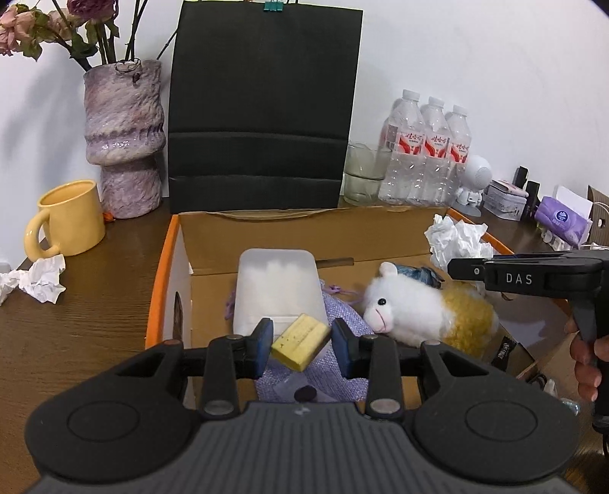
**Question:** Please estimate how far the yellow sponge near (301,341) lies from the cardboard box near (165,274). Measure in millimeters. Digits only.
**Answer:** 98

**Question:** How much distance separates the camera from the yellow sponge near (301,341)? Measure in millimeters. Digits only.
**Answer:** 141

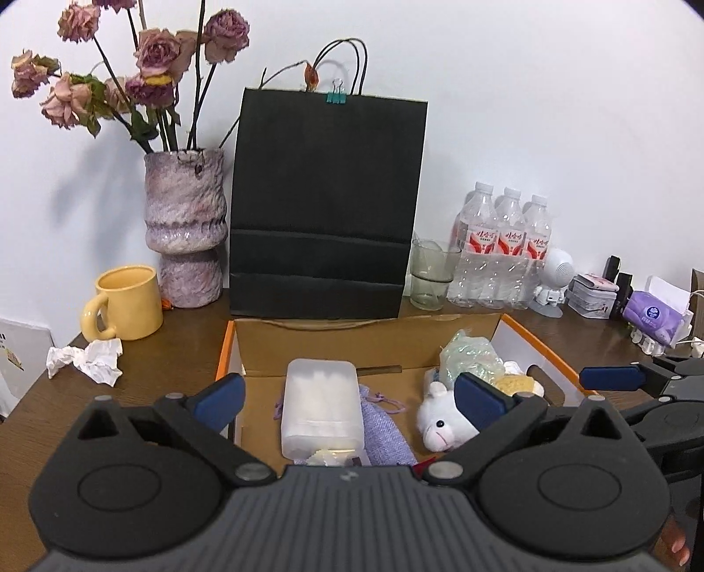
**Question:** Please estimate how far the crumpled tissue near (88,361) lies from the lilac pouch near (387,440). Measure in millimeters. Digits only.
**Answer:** 345

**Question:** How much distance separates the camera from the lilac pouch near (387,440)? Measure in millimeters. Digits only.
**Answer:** 255

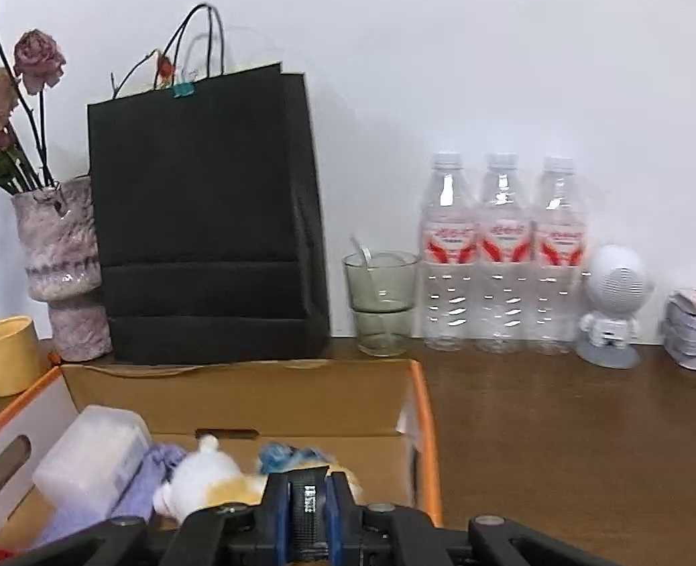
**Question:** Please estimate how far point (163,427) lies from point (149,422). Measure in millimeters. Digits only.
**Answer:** 15

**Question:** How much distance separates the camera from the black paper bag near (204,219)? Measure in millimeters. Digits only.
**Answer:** 511

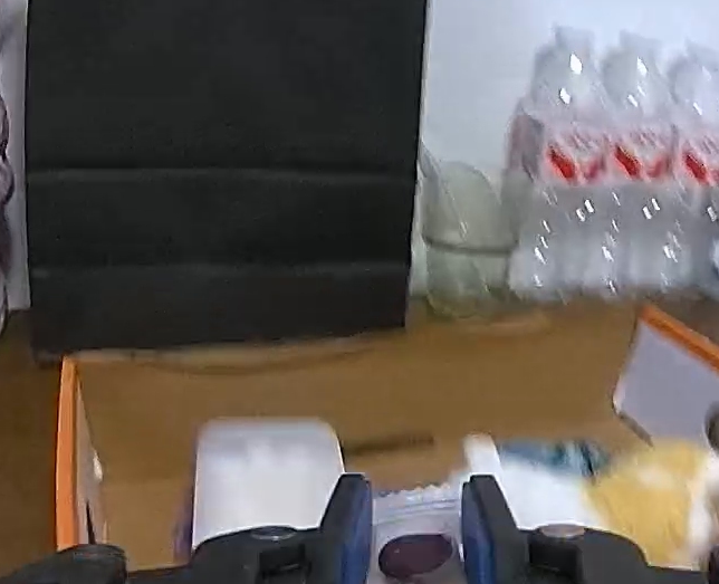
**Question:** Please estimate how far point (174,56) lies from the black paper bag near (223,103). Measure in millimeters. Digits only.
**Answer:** 43

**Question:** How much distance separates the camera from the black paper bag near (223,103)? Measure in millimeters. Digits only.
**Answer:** 505

